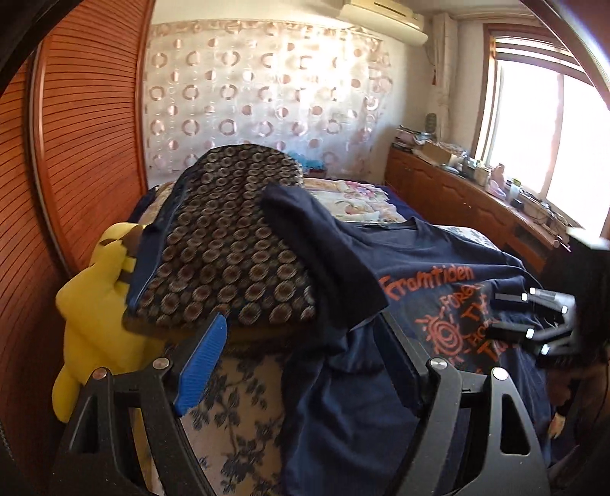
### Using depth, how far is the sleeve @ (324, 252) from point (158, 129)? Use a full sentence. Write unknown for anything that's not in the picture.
The real-world distance between the sleeve @ (324, 252) and point (158, 129) is approximately 2.223 m.

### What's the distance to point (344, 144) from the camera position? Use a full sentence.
The picture puts point (344, 144) at a depth of 2.059 m.

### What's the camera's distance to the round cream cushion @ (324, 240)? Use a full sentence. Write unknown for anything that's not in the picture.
unknown

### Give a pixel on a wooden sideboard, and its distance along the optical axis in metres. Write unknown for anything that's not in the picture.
(477, 202), 1.269 m

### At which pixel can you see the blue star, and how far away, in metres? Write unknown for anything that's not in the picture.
unknown

